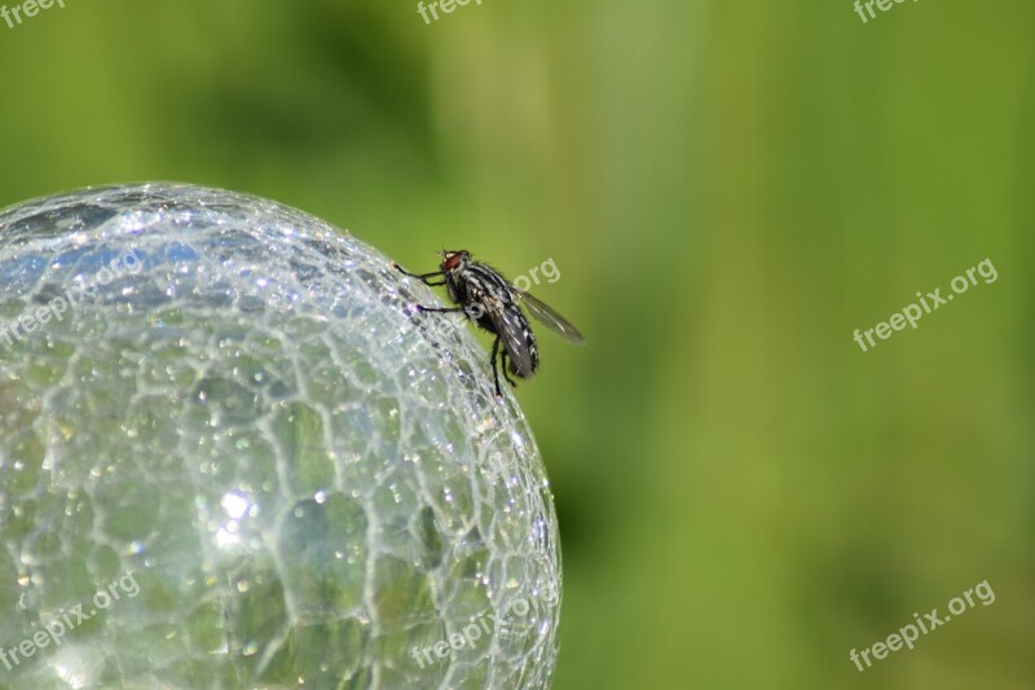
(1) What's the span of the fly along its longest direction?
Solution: 0.014 m
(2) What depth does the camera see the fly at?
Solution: 0.133 m
